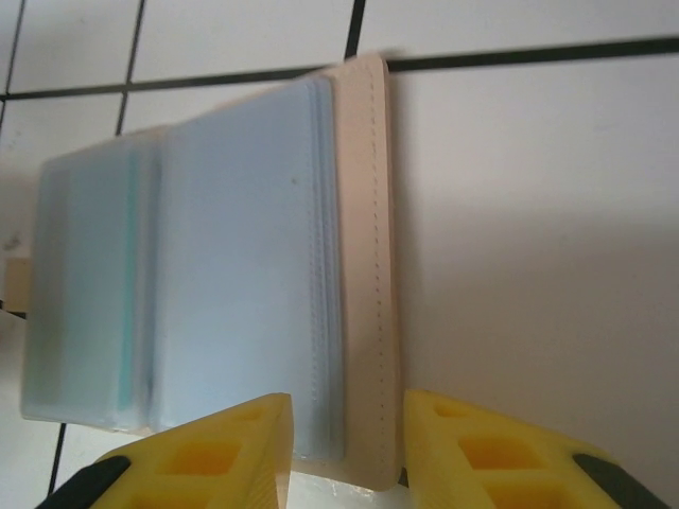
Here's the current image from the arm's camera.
From where this photo was taken, how far away is the surface at (485, 312)? Report lengths in centimeters. Format: JSON Answer: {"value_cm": 9.2}
distance the surface at (501, 34) and the surface at (343, 343)
Report lengths in centimeters. Format: JSON Answer: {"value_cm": 8.2}
Can you measure the surface at (379, 405) to the surface at (174, 365)? Report lengths in centimeters. Format: JSON Answer: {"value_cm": 6.5}
how much further back is the surface at (174, 365) compared to the surface at (626, 107)
Report lengths in centimeters. Format: JSON Answer: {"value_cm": 4.3}
Compute the depth difference, the surface at (501, 34) minus the surface at (493, 438). Report lengths in centimeters. Format: JSON Answer: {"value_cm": 2.7}
